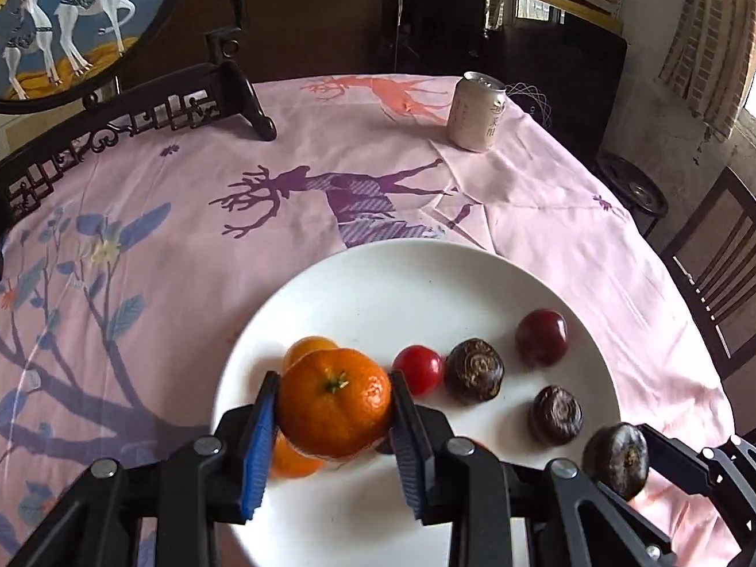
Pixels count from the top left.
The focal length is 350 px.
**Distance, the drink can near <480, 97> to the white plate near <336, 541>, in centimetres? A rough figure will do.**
Estimated: 43 cm.

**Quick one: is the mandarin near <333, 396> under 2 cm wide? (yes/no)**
No.

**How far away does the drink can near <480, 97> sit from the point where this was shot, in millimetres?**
Roughly 331 mm from the viewpoint.

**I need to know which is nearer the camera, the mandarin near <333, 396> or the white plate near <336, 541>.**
The mandarin is closer to the camera.

